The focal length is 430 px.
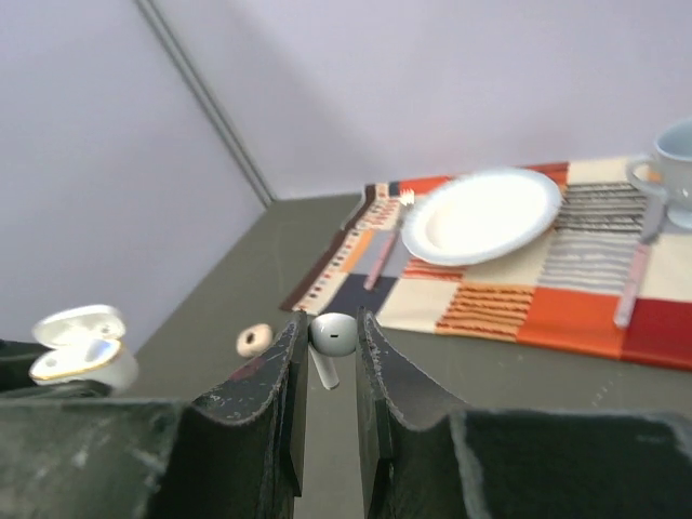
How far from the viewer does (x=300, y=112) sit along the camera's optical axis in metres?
0.811

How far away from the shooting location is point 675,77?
0.500 metres

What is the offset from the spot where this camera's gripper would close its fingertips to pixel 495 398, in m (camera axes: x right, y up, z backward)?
(0.147, -0.110, -0.255)

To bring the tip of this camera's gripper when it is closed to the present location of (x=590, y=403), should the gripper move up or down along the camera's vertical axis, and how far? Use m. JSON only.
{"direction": "down", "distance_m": 0.102}

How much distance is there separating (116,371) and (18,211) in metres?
0.578

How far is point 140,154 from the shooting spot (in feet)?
2.605

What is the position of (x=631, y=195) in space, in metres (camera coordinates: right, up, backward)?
(0.356, 0.084, -0.522)

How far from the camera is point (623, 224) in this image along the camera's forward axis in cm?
49.4

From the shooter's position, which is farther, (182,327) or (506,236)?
(182,327)

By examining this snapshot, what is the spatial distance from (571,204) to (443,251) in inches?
7.01

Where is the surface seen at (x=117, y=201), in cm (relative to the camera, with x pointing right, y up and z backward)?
(-41.5, 11.1, -76.3)

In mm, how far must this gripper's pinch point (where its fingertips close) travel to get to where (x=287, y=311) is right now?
508

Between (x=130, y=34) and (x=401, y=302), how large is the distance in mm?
701

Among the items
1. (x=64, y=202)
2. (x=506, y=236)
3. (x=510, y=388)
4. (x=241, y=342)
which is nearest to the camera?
(x=510, y=388)

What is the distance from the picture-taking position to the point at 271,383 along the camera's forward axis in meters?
0.085

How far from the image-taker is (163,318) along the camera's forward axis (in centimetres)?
83.7

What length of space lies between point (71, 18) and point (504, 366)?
33.30 inches

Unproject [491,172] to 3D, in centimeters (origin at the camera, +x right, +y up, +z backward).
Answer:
(21.7, 13.5, -63.0)

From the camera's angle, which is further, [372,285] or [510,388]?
[372,285]

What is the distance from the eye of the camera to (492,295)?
49.6cm

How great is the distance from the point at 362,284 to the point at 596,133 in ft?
1.276

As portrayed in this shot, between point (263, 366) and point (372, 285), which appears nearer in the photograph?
point (263, 366)

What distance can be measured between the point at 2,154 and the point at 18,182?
0.145ft

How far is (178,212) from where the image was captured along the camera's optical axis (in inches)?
33.85

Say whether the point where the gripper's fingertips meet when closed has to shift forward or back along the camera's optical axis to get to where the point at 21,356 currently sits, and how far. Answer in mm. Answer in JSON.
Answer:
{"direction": "forward", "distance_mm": 107}

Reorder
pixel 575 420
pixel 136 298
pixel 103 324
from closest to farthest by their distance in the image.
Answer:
1. pixel 575 420
2. pixel 103 324
3. pixel 136 298

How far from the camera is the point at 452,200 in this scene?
637mm
